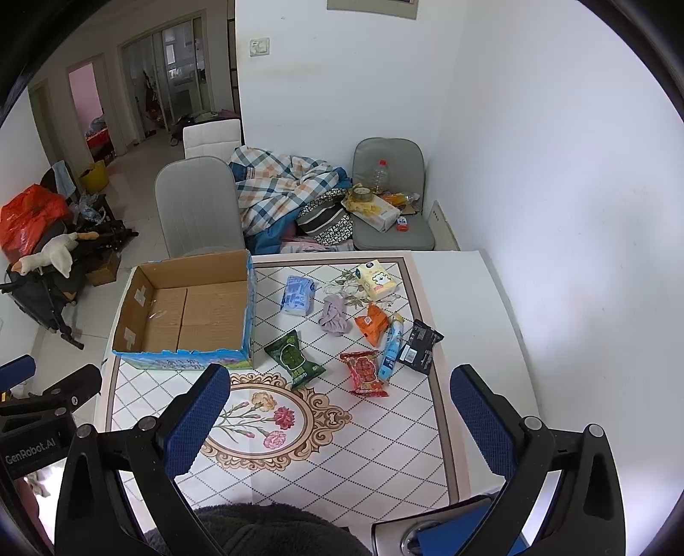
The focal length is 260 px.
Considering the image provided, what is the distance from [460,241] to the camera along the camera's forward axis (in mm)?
973

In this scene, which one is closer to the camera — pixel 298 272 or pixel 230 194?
pixel 298 272

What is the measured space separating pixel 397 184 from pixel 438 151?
277 millimetres

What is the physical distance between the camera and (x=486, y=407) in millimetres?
77

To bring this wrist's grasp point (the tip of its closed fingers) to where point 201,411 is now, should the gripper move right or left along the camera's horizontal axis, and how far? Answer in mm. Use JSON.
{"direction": "left", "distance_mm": 52}

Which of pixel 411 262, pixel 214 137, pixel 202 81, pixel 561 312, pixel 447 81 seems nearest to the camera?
pixel 561 312

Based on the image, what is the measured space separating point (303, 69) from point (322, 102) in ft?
0.626

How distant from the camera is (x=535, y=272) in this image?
21.94 inches

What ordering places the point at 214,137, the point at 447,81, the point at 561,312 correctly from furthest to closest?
1. the point at 214,137
2. the point at 447,81
3. the point at 561,312

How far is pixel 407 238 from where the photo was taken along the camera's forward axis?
118.4 centimetres

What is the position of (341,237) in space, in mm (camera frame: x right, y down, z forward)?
(1, -247, 1221)

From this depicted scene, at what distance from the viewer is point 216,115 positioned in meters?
2.744

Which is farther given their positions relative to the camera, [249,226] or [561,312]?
[249,226]

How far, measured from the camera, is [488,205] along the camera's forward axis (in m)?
0.758

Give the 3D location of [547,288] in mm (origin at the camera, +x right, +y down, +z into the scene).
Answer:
(513, -5, 509)

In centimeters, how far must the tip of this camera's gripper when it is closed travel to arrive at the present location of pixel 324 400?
41.1

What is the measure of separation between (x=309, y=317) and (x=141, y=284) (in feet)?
1.537

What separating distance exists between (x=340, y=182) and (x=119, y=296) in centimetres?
166.6

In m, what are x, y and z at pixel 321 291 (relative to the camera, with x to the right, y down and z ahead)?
(-0.048, 0.005, 0.648)

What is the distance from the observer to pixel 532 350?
55.4 cm

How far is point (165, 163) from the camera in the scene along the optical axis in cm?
246.0

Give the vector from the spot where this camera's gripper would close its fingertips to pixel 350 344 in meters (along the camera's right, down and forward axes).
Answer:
(0.020, 0.083, 0.441)

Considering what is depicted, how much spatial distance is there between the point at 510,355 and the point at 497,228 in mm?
401

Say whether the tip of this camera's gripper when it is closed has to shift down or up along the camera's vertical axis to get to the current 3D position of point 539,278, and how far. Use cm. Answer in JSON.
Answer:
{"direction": "up", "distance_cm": 6.7}

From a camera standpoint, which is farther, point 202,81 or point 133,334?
point 202,81

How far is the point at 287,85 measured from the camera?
2.990ft

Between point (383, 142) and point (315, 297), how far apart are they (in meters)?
0.925
